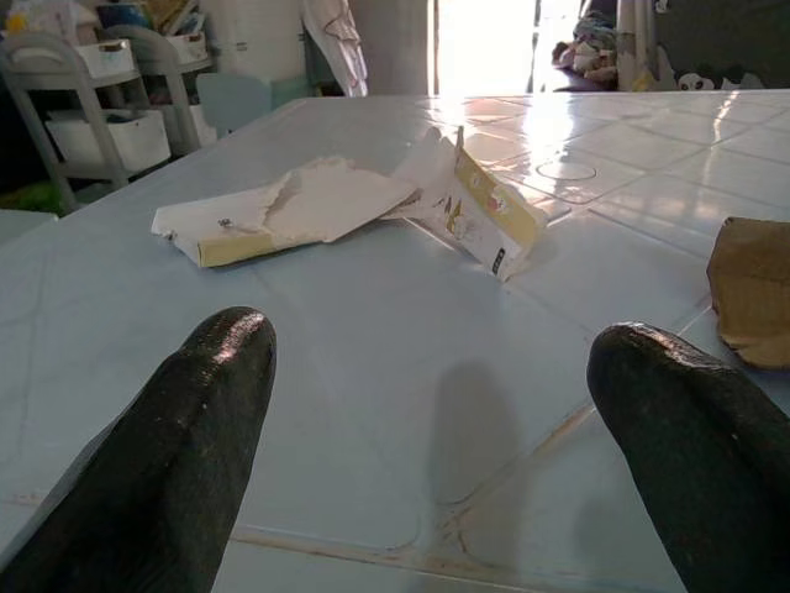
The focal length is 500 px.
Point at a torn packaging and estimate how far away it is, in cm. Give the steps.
Location: (333, 205)
Edge pixels: (175, 246), (397, 178)
Size in the image = √((397 - 175)² + (246 - 178)²) = 232 px
Actual size ≈ 15.9 cm
Depth = focal length × actual size / size in the image = 500 × 15.9 / 232 = 34.3 cm
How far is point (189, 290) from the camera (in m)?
0.276
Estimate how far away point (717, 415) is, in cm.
6.9
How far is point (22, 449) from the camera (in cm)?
17.9
